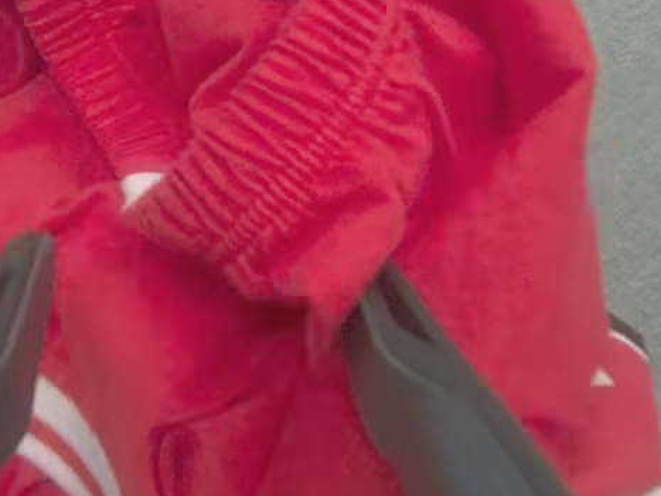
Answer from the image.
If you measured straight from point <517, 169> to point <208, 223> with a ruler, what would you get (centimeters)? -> 4.7 cm
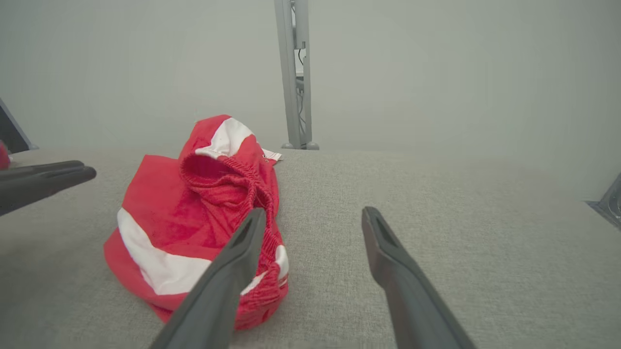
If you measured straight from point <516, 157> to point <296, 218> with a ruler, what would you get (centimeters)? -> 72.9 cm
